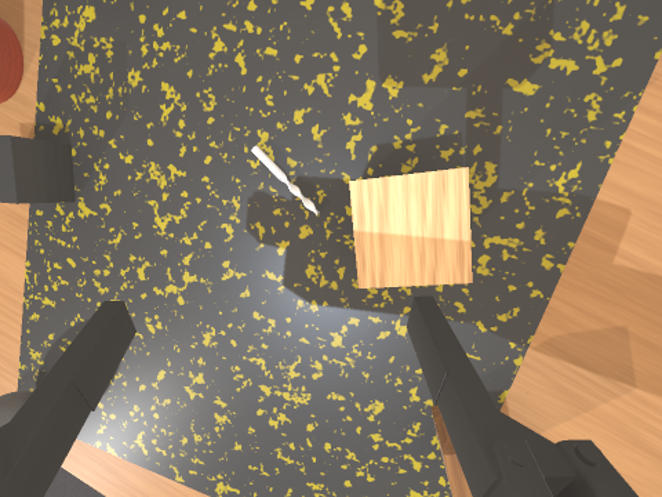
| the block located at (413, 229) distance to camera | 13.1 cm |
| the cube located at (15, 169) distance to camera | 18.4 cm |
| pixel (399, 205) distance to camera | 13.0 cm |
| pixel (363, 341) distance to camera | 21.6 cm |
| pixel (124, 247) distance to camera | 22.7 cm |
